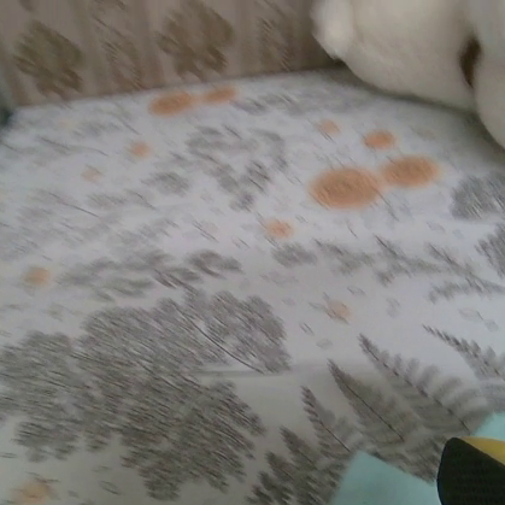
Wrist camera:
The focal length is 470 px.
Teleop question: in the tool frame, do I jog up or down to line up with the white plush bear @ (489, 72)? Up.
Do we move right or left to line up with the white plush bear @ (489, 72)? Right.
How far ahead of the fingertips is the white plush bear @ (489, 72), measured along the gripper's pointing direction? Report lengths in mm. 189 mm.
